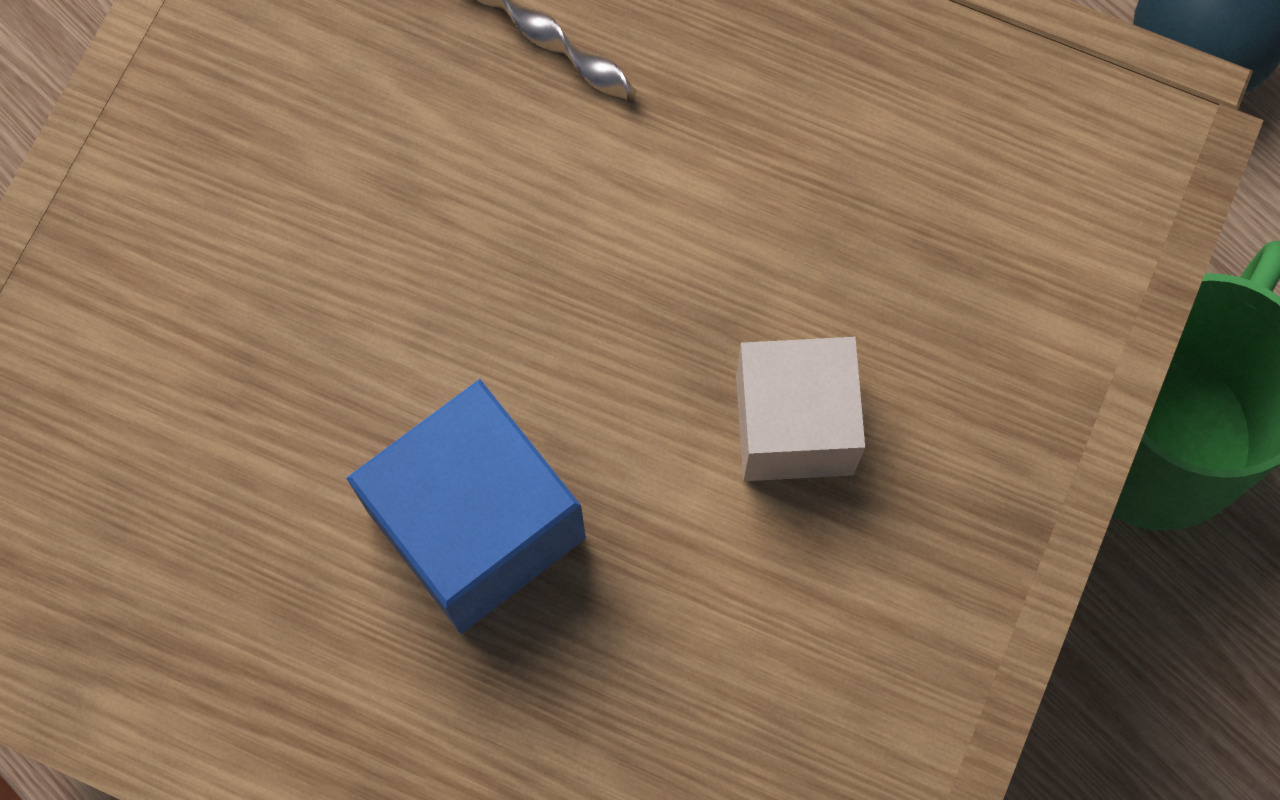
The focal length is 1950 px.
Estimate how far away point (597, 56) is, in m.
0.564
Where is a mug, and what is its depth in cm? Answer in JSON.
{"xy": [1213, 405], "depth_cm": 83.0}
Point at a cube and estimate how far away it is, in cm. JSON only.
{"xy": [799, 408], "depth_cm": 50.8}
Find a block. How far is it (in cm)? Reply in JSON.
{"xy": [470, 505], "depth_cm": 48.9}
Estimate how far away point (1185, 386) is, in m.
0.833
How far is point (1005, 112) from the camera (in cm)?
56.4
